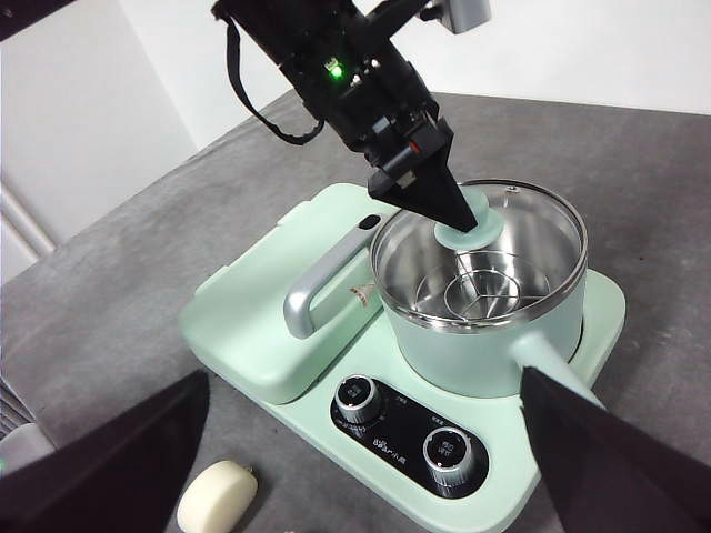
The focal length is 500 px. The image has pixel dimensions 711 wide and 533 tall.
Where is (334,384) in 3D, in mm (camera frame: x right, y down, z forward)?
(-25, 101, 420)

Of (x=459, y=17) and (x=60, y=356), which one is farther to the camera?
(x=60, y=356)

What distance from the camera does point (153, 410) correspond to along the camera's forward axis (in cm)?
9.9

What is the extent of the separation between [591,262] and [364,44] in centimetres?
35.9

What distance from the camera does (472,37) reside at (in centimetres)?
78.8

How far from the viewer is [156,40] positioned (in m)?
1.410

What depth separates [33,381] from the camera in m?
0.610

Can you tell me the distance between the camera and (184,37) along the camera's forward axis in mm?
1305

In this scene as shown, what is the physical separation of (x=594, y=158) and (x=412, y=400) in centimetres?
43.1

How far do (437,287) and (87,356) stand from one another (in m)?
0.464

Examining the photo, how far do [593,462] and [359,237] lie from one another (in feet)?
1.199

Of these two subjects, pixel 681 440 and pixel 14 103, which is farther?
pixel 14 103

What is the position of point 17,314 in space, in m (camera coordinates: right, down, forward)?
(-0.499, 0.072, 0.722)

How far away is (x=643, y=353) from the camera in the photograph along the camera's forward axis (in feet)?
1.407

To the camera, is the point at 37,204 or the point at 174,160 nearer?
the point at 37,204

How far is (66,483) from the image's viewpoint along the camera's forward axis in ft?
0.245

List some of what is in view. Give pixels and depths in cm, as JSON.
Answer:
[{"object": "smooth bun", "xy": [219, 495], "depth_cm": 39.4}, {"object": "steamer", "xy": [489, 334], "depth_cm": 32.5}]

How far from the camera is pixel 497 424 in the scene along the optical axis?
359 millimetres
